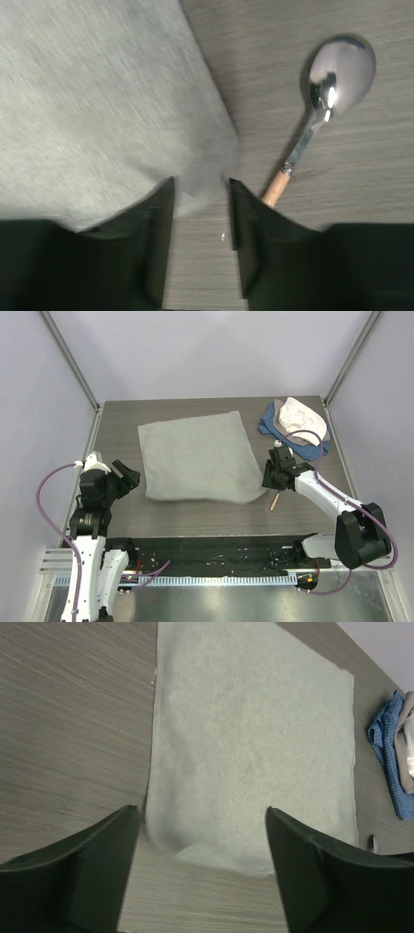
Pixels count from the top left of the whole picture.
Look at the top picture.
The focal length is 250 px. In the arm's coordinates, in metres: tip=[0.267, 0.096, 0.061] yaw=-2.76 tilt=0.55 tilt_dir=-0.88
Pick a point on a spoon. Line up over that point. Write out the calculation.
Spoon: at (315, 114)
Going straight down, the gripper lands at: (215, 157)
Error right in the image ≈ 0.067 m
Error up in the image ≈ 0.037 m
Image right, in the arm's axes = (cos(yaw), sin(yaw)) = (cos(-2.76), sin(-2.76)) = (-0.928, -0.372)
Image up, in the arm's axes = (-sin(yaw), cos(yaw)) = (0.372, -0.928)
Move = error right * image right + error up * image up = 0.067 * (-0.928, -0.372) + 0.037 * (0.372, -0.928) = (-0.048, -0.059) m
New position = tip + move = (0.267, 0.096) + (-0.048, -0.059) = (0.219, 0.037) m
Length of the move = sqrt((-0.048)^2 + (-0.059)^2) = 0.076 m
Already lined up (within 0.02 m)? 0.076 >= 0.02, so no
